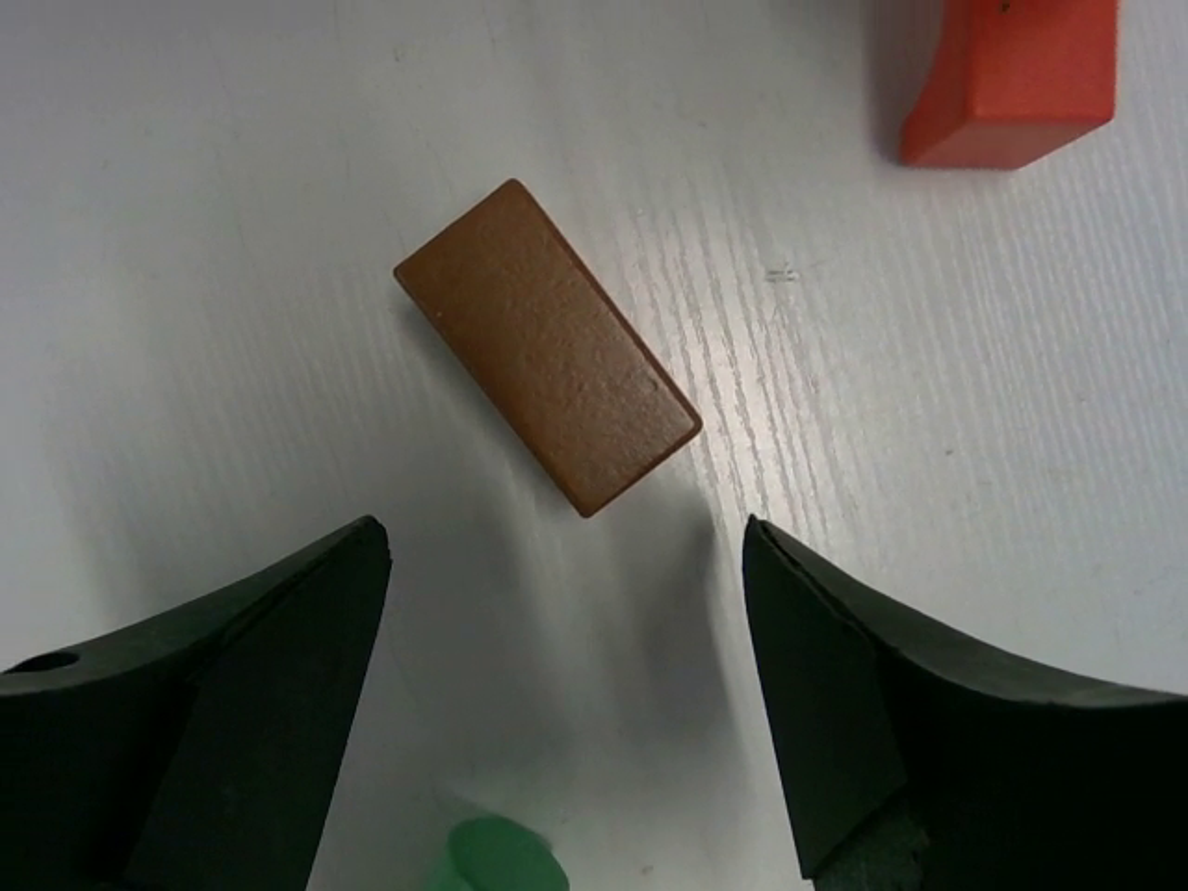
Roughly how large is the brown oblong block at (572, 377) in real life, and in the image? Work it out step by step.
True size ~ 5.9 cm
Edges: (452, 222), (647, 473)
Apparent size = sqrt((647 - 452)**2 + (473 - 222)**2) = 318 px
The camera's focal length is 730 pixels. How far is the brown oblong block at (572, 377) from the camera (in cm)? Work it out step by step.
Depth = focal length * true size / apparent size = 730 * 5.9 / 318 = 13.5 cm
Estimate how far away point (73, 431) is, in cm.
16.1
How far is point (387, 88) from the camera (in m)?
0.16
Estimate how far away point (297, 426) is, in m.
0.16
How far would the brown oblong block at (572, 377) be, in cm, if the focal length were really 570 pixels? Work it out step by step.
Depth = focal length * true size / apparent size = 570 * 5.9 / 318 = 10.6 cm
